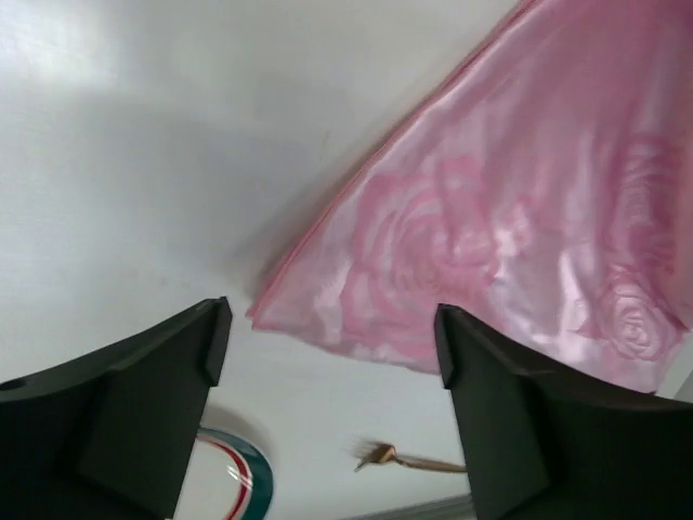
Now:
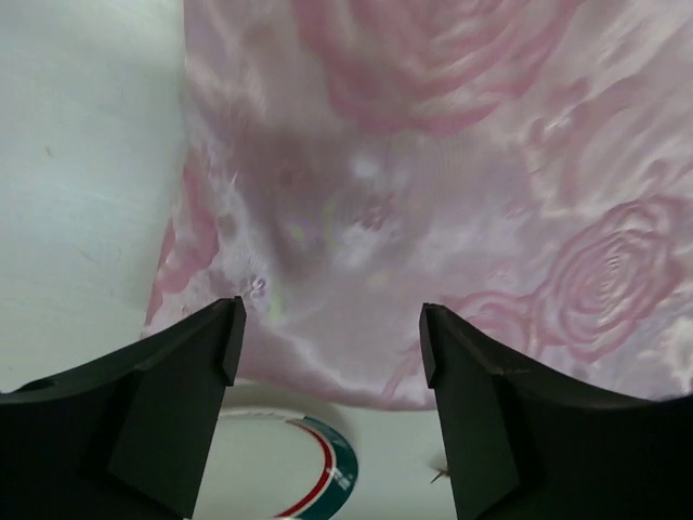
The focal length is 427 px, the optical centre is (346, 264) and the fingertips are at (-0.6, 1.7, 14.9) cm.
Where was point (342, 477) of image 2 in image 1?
[260, 486]
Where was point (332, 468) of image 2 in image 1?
[249, 480]
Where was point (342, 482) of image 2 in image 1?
[261, 491]
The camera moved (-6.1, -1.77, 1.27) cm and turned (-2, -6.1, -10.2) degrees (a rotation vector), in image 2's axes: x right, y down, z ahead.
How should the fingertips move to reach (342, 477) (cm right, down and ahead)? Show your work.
Same point in image 1: (260, 486)
Lens distortion: small
With the camera's turn undone = (260, 486) rotated by (2, 6.1, 10.2) degrees = (272, 449)
Shift in x = 272 - 342 = -70 px
Pixels from centre = 272 - 346 = -74 px
Depth = (focal length × move right - pixels from centre × move ahead) / shift = (427 × (-6.1) - (-74) × 1.27) / (-70) = (-2604.7 - (-93.98)) / (-70) = -2510.72 / (-70) = 35.9 cm
Right of the camera ≈ -0.3 cm
Down from the camera ≈ 18.1 cm
From the fingertips = (right, down, depth) - fingertips = (-0.3, 18.1, 35.9) - (-0.6, 1.7, 14.9) = (0.3, 16.4, 21.0) cm
Between the fingers? no
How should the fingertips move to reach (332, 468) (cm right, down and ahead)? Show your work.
Same point in image 1: (249, 480)
Lens distortion: small
With the camera's turn undone = (249, 480) rotated by (2, 6.1, 10.2) degrees = (263, 441)
Shift in x = 263 - 332 = -69 px
Pixels from centre = 263 - 346 = -83 px
Depth = (focal length × move right - pixels from centre × move ahead) / shift = (427 × (-6.1) - (-83) × 1.27) / (-69) = (-2604.7 - (-105.41)) / (-69) = -2499.29 / (-69) = 36.2 cm
Right of the camera ≈ -1.2 cm
Down from the camera ≈ 17.5 cm
From the fingertips = (right, down, depth) - fingertips = (-1.2, 17.5, 36.2) - (-0.6, 1.7, 14.9) = (-0.6, 15.8, 21.3) cm
Between the fingers? no
